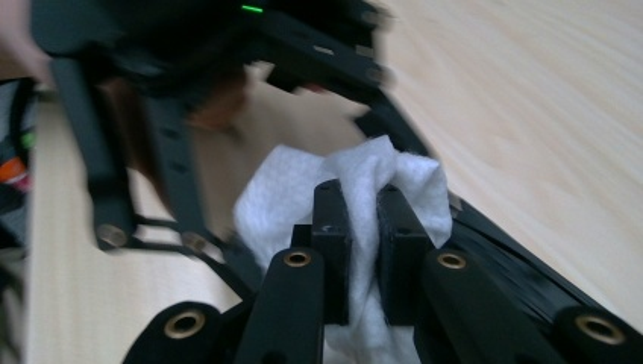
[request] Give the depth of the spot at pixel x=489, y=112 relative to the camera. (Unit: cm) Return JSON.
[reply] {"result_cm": 19.5}
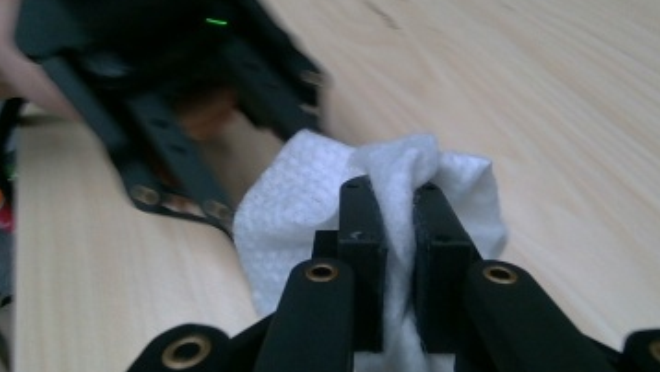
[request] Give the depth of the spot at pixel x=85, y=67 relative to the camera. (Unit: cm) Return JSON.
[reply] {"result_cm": 12.9}
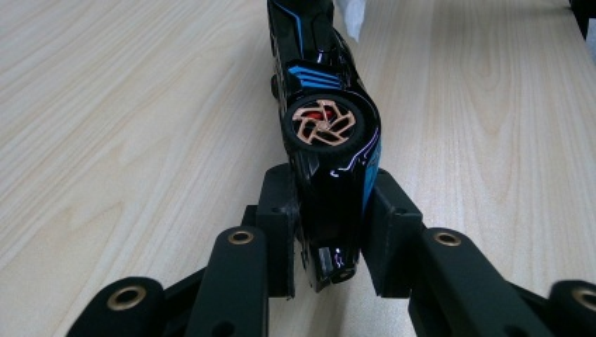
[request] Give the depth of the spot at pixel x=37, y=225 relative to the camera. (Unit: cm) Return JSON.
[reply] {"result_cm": 13.5}
